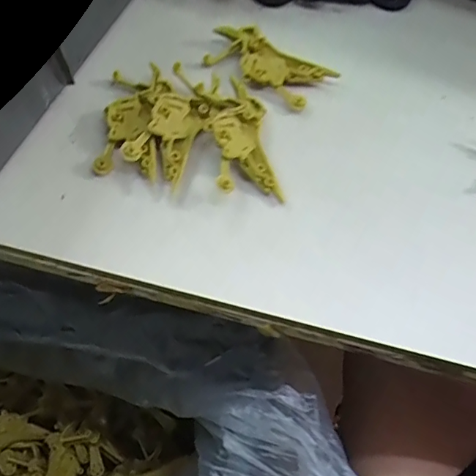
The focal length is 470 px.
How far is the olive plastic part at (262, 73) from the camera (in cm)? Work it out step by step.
Opposite edges: (214, 29), (319, 82)
Actual size ≈ 9.6 cm
Size in pixels = √((319 - 214)² + (82 - 29)²) = 118 px
Distance from the camera = focal length × actual size / size in pixels = 470 × 9.6 / 118 = 38.2 cm
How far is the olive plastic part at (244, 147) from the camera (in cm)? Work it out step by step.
Opposite edges: (234, 78), (262, 191)
Actual size ≈ 8.4 cm
Size in pixels = √((262 - 234)² + (191 - 78)²) = 116 px
Distance from the camera = focal length × actual size / size in pixels = 470 × 8.4 / 116 = 34.0 cm
